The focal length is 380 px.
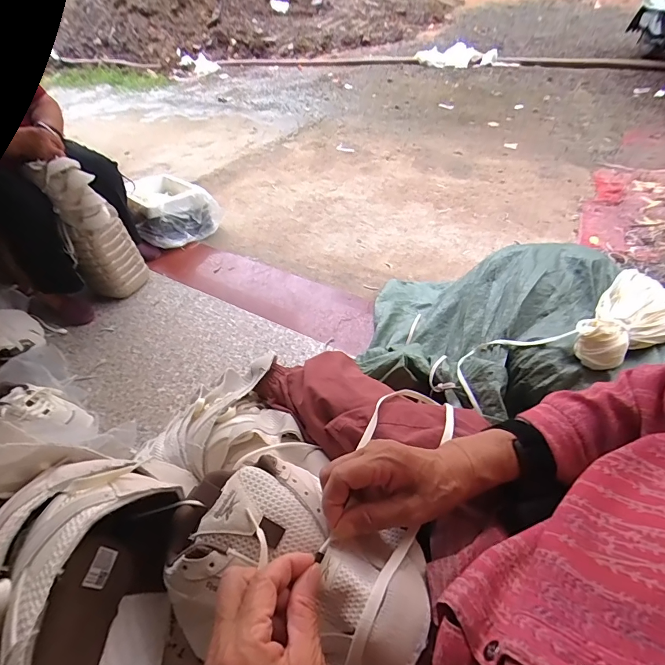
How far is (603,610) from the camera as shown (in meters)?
0.187

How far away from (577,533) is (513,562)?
0.063 m

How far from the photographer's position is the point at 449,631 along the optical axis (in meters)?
0.228

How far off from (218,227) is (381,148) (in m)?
1.328

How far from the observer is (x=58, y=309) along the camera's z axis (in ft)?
4.166

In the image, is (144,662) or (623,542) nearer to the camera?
(623,542)

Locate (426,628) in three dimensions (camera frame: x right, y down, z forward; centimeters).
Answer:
(6.3, 19.9, 25.3)

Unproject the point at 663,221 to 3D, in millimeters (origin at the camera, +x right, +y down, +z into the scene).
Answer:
(1443, -485, 1642)

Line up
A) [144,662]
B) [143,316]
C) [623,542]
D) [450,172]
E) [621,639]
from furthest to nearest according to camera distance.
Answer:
[450,172], [143,316], [144,662], [623,542], [621,639]

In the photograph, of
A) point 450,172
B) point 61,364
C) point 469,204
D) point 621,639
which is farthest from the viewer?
point 450,172

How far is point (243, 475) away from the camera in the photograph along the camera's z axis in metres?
0.312

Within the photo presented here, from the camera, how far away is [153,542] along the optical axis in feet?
1.199

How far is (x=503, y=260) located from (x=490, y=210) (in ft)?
3.085

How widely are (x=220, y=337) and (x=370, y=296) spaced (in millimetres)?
502

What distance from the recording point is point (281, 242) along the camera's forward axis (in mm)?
1581

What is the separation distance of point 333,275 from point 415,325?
16.62 inches

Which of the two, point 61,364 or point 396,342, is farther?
point 61,364

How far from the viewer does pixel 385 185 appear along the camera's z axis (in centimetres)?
201.5

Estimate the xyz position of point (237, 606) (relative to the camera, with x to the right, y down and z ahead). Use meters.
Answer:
(-0.060, 0.174, 0.239)

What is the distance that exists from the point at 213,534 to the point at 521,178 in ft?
7.475

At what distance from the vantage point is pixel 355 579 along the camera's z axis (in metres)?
0.268

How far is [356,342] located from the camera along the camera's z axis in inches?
42.88

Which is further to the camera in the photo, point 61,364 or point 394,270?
point 394,270
